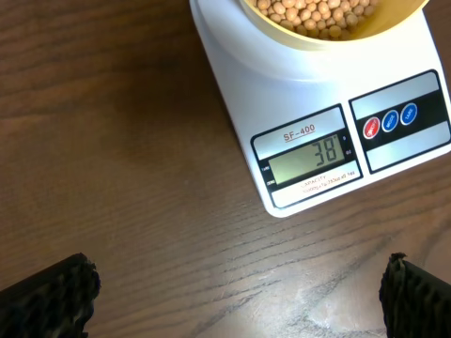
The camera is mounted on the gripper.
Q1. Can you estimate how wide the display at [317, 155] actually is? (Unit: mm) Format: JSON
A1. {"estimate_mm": 18}

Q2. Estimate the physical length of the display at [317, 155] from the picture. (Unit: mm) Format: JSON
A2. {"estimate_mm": 51}

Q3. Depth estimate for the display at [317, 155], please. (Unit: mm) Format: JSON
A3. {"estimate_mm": 212}

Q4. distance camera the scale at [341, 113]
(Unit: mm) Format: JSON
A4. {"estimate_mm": 210}

